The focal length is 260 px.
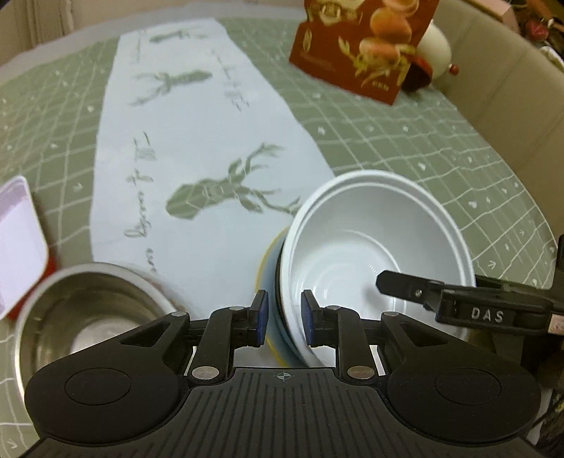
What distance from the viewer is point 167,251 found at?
0.239 m

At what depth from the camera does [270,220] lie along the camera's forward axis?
0.275 m

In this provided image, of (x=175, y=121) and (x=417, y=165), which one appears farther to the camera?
(x=417, y=165)

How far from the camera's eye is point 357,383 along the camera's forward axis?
0.188 ft

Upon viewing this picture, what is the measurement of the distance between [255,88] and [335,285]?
1.247ft

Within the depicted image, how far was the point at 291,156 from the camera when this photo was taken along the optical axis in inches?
12.95

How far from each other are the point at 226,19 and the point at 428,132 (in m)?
0.690

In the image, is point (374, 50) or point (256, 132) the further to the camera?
point (374, 50)

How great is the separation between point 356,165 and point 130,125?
1.094ft

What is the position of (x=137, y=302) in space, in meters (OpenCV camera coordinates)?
(-0.115, 0.055, 0.181)

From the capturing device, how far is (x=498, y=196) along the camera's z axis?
0.400 meters

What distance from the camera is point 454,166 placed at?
405mm

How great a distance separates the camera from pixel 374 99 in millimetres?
470

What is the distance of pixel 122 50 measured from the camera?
454 millimetres

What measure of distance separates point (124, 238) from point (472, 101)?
2.723ft

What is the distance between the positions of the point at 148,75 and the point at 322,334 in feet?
1.753

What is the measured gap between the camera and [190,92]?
1.239 ft

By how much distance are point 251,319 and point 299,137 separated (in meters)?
0.304

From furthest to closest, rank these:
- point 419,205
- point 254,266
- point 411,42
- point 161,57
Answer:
point 161,57 → point 411,42 → point 254,266 → point 419,205

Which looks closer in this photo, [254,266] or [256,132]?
[254,266]

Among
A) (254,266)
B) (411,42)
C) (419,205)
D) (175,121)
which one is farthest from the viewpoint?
(411,42)

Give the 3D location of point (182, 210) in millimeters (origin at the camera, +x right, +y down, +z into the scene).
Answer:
(-106, -24, 264)

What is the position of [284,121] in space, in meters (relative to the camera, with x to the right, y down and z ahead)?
(0.003, -0.167, 0.368)
